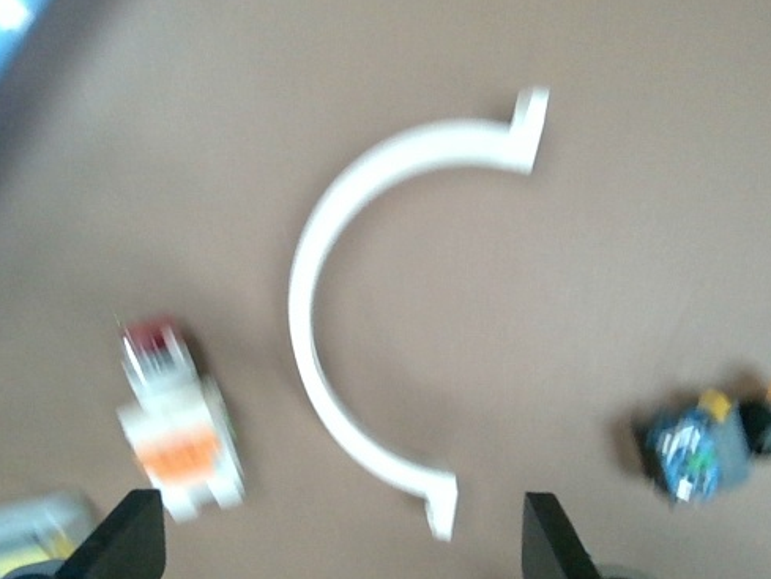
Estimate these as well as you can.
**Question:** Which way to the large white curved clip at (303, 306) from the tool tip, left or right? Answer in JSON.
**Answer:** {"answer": "left"}

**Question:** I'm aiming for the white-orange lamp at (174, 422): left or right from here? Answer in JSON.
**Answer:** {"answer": "left"}

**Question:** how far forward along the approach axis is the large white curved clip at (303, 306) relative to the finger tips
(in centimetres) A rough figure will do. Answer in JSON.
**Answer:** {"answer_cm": 10}

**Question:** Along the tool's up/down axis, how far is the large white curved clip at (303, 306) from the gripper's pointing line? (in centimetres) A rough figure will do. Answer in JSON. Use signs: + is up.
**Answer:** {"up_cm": 5}

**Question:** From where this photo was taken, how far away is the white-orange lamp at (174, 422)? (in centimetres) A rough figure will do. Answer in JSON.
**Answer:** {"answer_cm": 25}

